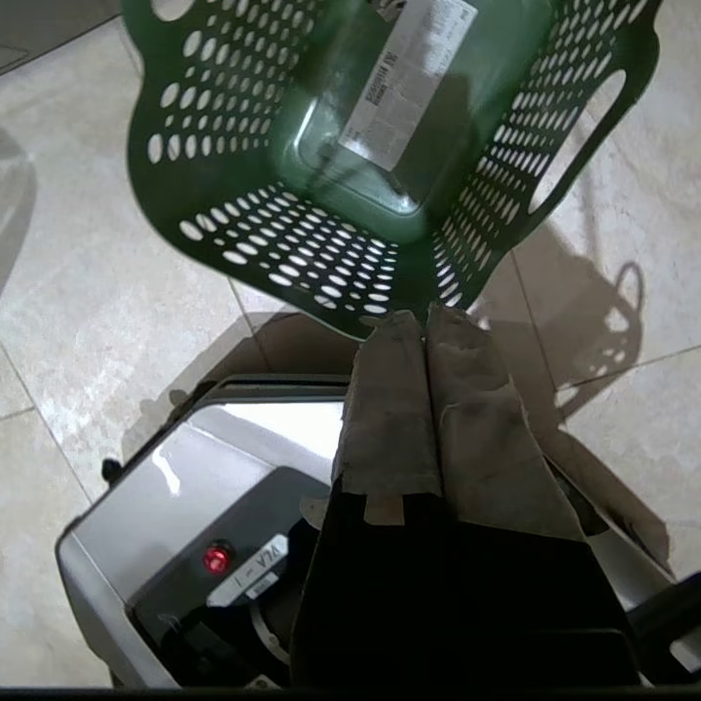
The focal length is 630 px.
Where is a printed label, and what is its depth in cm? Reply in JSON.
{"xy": [408, 79], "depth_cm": 70.7}
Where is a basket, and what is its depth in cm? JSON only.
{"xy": [369, 165], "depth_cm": 74.2}
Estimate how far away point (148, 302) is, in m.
0.816
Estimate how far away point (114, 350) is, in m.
0.841
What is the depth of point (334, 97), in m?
0.721
